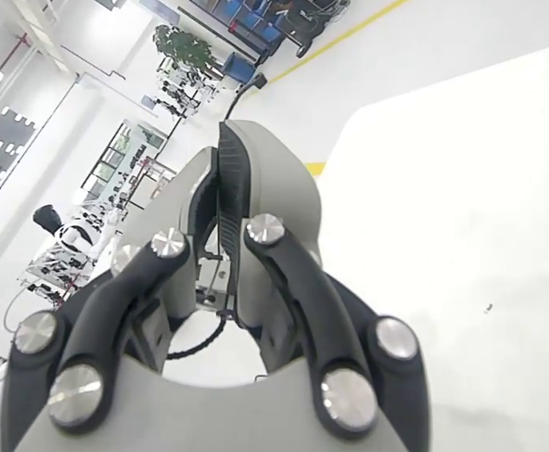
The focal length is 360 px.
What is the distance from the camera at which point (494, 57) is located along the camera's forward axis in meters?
1.630

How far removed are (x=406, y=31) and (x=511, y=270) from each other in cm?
237.8

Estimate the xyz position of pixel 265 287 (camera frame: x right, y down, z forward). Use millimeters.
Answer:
(-3, 13, 87)

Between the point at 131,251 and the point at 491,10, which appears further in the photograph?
the point at 491,10

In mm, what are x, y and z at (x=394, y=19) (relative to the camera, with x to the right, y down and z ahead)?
(888, -1532, 2530)

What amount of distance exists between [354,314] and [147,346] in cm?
4.4

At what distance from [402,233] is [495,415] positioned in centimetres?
24.9

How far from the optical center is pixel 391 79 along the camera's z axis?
7.315ft

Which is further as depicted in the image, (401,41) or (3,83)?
(3,83)

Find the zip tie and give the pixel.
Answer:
(236,102)

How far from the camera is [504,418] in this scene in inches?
16.62

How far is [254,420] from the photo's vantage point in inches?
2.59

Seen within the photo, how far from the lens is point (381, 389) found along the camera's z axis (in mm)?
76

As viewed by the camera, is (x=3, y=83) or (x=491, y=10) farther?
(x=3, y=83)

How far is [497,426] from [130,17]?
814.5 centimetres

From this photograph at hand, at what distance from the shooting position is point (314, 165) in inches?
101.12

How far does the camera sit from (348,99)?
2.572m

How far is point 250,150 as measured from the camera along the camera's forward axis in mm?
104
